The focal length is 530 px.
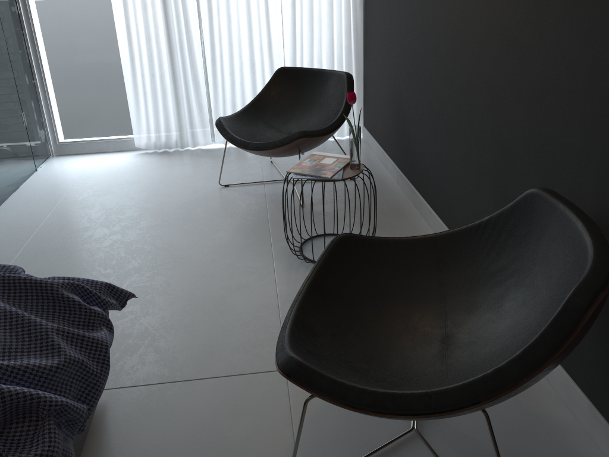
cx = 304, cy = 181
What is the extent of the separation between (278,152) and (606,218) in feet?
6.27

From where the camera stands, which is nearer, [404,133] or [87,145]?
[404,133]

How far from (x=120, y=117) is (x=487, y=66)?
309 centimetres

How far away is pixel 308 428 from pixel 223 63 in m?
3.01

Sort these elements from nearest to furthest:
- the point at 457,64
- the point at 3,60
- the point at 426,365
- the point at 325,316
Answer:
1. the point at 426,365
2. the point at 325,316
3. the point at 457,64
4. the point at 3,60

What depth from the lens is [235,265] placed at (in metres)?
2.51

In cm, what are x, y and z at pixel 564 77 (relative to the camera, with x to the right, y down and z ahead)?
(76, -30, 153)

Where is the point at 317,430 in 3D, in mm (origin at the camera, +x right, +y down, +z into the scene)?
(40, 751, 1587)

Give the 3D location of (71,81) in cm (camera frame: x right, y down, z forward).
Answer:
(-181, -78, 407)

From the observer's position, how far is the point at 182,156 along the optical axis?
4077mm

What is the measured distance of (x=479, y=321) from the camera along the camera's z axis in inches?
58.6

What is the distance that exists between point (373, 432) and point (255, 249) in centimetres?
124

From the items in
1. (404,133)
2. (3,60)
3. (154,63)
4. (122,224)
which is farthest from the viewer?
(154,63)

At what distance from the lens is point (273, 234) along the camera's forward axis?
9.18 feet

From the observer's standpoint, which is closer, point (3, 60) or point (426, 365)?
point (426, 365)

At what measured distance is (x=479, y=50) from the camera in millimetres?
2074

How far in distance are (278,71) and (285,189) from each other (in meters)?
0.84

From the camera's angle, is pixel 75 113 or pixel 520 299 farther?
pixel 75 113

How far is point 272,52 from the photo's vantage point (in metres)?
4.01

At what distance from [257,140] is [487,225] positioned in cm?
197

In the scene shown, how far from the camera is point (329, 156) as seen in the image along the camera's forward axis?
101 inches

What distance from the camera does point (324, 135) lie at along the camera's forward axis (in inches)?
120

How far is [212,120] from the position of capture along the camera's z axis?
4175 mm
